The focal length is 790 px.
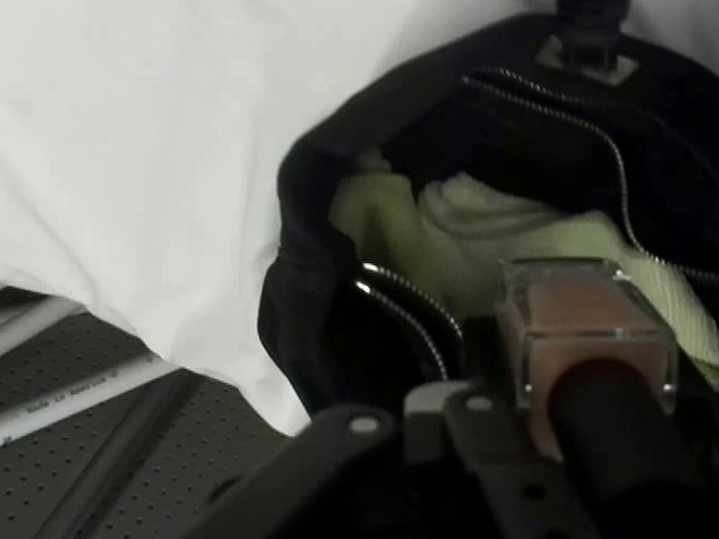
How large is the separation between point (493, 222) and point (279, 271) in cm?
11.1

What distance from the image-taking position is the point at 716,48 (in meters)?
0.286

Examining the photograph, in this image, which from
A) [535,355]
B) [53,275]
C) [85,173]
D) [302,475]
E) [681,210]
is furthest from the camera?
[53,275]

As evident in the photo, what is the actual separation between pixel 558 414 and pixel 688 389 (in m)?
0.025

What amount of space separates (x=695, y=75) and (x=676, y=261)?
7.0cm

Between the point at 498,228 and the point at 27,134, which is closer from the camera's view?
the point at 498,228

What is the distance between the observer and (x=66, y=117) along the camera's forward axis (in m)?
0.432

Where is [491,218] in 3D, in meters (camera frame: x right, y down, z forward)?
(0.053, -0.021, 0.313)

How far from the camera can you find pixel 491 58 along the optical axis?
0.756ft

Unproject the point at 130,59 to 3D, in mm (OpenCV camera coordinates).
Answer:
(-112, -103, 397)

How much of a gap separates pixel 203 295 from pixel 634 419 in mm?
366

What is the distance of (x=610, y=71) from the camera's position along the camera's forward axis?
0.222m

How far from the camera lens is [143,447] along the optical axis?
1021 mm

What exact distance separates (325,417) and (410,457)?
1.4 centimetres

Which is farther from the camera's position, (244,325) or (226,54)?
(244,325)

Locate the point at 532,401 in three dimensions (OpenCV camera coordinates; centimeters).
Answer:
(3.0, 2.3, 13.5)

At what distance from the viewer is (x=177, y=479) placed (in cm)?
105.6

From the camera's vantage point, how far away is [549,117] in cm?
26.0

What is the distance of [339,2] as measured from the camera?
1.113 feet

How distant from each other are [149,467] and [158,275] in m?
0.659

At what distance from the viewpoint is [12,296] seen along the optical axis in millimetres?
1052

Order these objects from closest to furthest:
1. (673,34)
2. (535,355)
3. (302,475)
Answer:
(302,475)
(535,355)
(673,34)

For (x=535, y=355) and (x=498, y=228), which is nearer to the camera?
(x=535, y=355)
